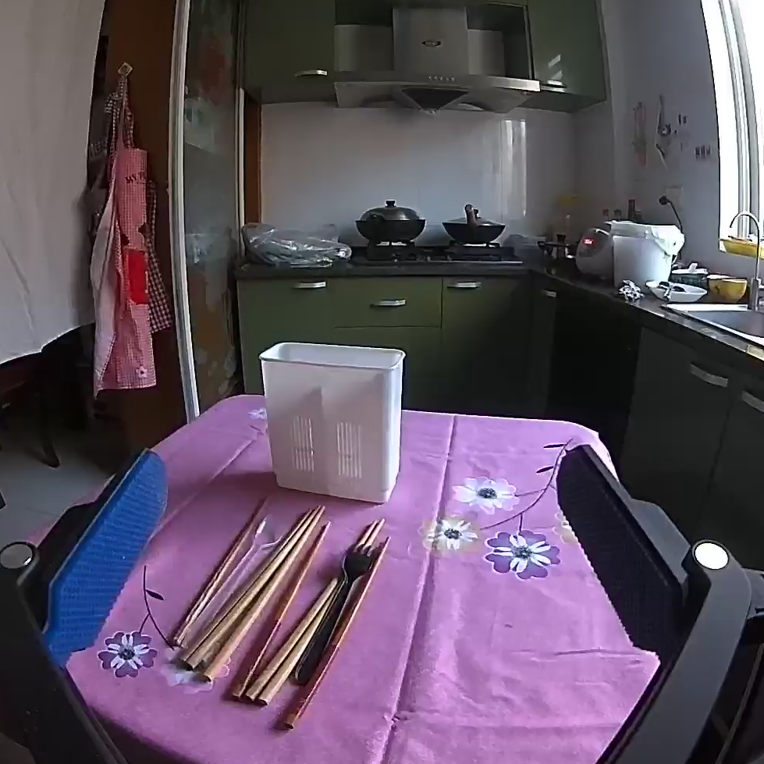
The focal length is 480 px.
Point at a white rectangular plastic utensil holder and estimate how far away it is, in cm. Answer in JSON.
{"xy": [335, 400], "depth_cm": 47.2}
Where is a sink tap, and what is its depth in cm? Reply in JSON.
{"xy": [756, 284], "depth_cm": 104.9}
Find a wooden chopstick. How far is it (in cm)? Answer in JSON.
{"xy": [296, 580], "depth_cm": 36.8}
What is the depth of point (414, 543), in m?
0.422
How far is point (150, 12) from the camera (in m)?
1.289
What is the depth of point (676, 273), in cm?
130.3
